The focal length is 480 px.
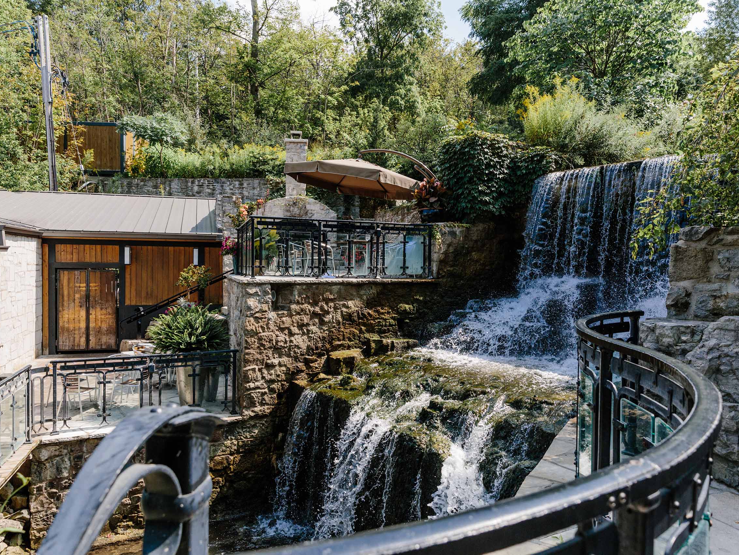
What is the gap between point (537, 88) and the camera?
16188 mm

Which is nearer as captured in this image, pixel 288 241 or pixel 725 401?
pixel 725 401

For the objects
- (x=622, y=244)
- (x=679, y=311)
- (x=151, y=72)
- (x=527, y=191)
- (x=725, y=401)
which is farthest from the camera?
(x=151, y=72)

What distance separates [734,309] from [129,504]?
792 centimetres

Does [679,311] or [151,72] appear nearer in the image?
[679,311]

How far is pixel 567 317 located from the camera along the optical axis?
8.56 meters

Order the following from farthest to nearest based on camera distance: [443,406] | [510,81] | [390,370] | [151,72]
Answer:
[151,72], [510,81], [390,370], [443,406]

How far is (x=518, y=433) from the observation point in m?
5.12

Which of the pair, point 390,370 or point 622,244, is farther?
point 622,244

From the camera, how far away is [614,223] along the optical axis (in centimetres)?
940

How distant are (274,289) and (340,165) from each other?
313cm

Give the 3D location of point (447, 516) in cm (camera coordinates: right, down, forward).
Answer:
(12, 38, 77)

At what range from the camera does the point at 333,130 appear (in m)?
23.7

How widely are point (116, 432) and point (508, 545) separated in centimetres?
63

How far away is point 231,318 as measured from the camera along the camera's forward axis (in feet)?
30.3

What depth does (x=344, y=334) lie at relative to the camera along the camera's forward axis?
348 inches

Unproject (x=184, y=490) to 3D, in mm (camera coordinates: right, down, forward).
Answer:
(-295, 339, 759)

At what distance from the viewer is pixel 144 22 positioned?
25.9 metres

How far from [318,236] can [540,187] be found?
5.20 metres

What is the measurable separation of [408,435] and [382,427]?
1.79 ft

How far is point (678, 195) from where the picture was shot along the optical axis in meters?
4.57

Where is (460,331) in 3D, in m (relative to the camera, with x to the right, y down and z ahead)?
(1.67, 0.98, 8.91)

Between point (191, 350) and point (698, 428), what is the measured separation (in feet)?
26.2
